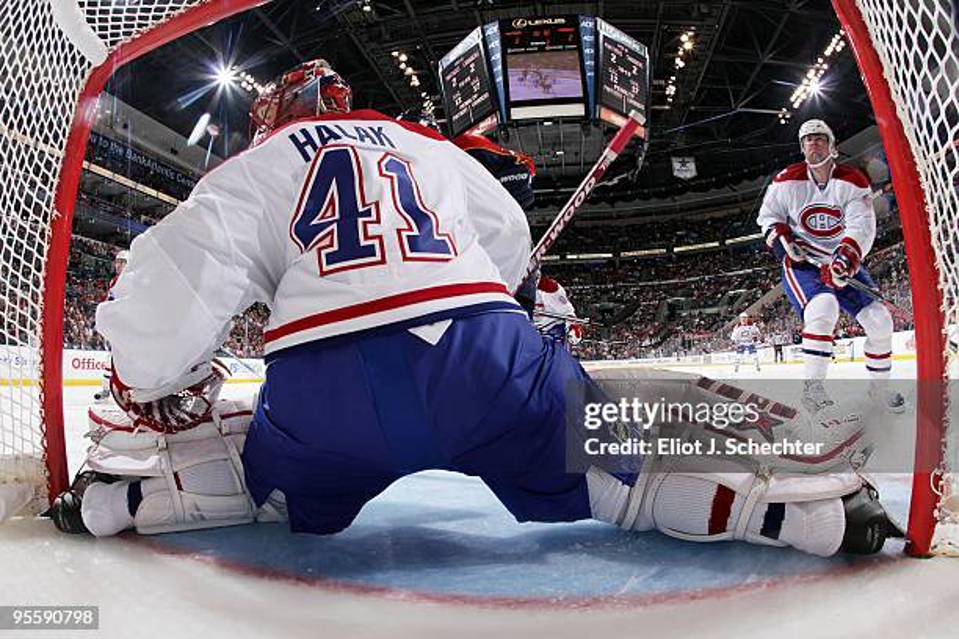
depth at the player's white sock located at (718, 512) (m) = 1.79
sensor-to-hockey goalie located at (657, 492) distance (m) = 1.84
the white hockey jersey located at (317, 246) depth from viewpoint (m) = 1.76
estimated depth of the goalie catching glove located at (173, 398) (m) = 2.01
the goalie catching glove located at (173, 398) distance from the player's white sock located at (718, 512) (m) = 1.12
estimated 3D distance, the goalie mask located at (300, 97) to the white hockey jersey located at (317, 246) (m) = 0.50
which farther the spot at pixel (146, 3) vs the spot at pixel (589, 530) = spot at pixel (146, 3)
